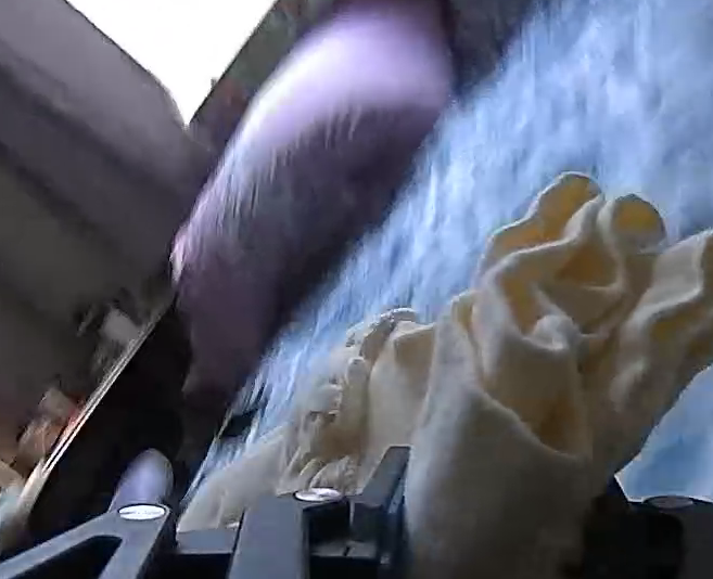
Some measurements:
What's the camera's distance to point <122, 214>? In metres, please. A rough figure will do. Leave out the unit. 2.0
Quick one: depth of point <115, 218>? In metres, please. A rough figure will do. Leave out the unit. 2.0
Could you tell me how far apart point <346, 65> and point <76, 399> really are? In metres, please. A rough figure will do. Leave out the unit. 1.2
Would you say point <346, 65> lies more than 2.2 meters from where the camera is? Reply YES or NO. NO
